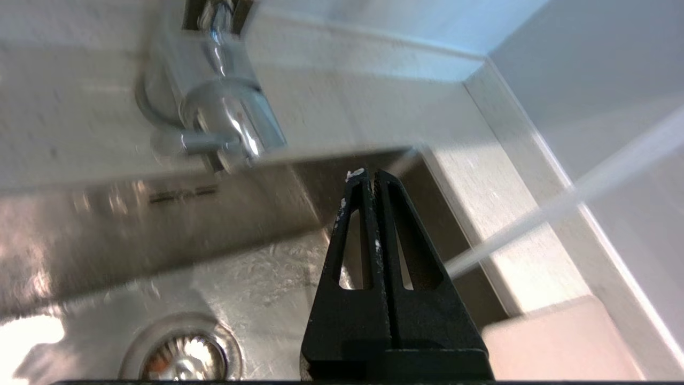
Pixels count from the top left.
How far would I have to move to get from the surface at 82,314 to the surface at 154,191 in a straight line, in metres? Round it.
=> 0.18 metres
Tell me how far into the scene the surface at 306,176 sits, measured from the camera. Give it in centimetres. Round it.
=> 35 centimetres
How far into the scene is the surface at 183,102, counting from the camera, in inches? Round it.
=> 7 inches
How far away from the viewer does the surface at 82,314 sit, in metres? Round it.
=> 0.33 metres
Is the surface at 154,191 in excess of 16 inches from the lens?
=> No
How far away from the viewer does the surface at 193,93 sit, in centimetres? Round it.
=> 17 centimetres
